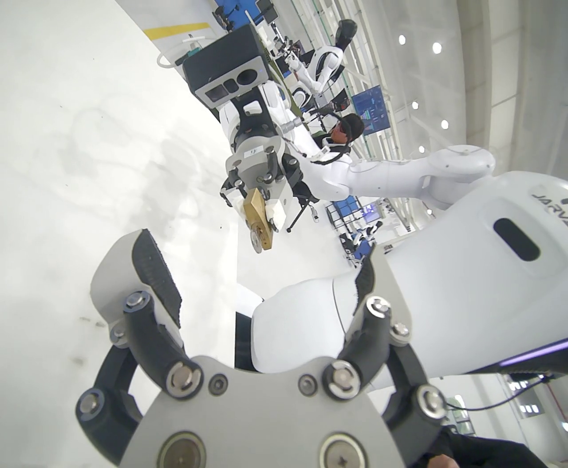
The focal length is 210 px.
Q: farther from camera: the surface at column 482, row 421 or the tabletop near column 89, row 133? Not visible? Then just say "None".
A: Farther: the surface at column 482, row 421
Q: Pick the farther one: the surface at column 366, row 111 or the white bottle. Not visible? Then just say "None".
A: None
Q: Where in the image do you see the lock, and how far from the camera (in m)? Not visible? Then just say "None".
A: column 257, row 220, 0.166 metres
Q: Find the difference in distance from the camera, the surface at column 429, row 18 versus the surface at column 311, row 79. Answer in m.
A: 1.272 metres more distance.
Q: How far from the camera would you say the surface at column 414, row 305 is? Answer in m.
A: I'd say 0.313 metres.
